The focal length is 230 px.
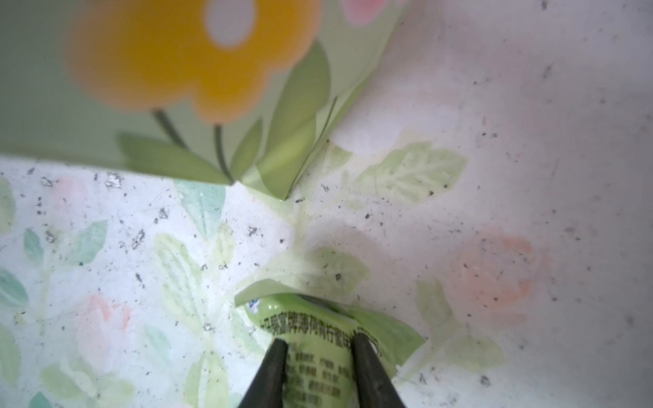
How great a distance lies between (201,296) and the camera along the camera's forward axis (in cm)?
13.0

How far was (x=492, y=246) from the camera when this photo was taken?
0.11 meters

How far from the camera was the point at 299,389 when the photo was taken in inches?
2.57

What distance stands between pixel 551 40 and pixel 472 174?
6.8 cm

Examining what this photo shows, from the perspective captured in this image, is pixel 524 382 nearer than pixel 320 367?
No

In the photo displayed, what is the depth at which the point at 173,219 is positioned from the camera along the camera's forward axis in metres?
0.13

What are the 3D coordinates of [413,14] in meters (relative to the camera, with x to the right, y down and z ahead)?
(0.047, -0.096, 0.115)

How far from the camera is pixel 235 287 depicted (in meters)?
0.13

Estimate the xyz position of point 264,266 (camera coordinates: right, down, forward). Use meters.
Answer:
(-0.031, 0.026, 0.125)

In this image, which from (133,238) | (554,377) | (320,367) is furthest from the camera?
(133,238)

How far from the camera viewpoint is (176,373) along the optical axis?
0.436 feet

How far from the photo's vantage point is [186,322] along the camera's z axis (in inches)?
5.19

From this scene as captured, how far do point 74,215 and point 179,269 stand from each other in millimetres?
76

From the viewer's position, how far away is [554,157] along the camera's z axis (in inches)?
4.26

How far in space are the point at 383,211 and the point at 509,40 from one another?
0.320 ft

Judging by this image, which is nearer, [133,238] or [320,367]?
[320,367]

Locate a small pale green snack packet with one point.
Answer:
[310, 323]

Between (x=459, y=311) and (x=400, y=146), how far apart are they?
0.08 meters
